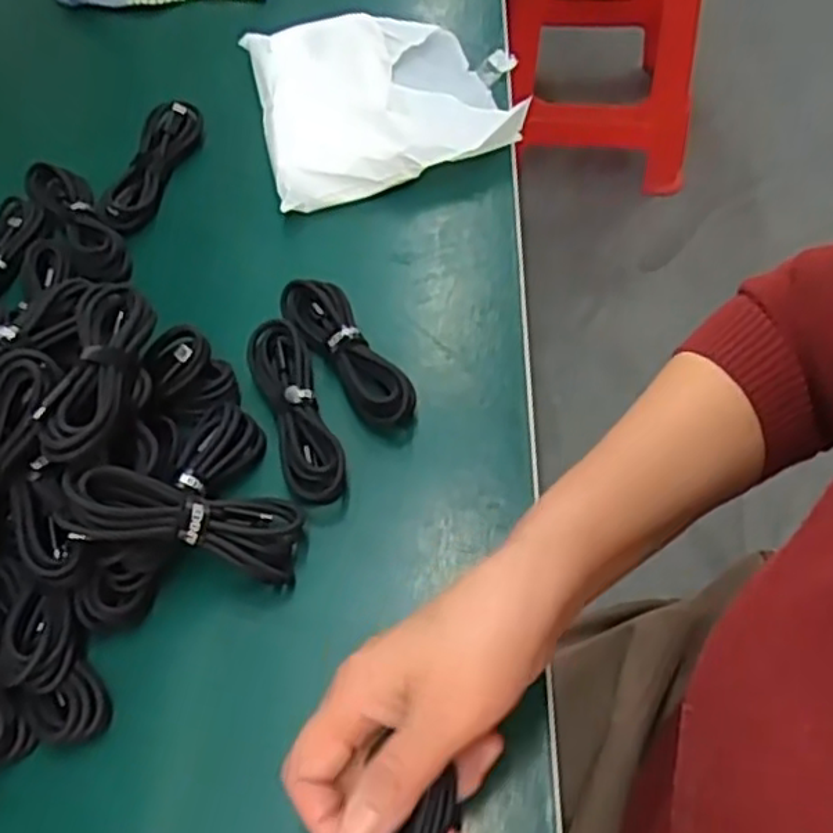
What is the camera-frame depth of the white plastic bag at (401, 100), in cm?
59.3
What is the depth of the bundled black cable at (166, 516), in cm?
38.9
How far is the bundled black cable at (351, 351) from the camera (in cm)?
47.5
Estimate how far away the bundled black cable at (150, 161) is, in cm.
56.3
